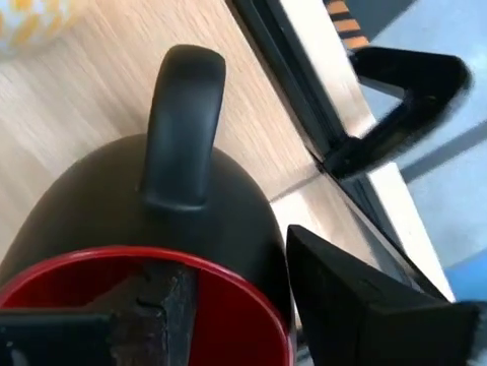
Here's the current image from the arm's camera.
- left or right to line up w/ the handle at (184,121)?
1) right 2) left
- 2
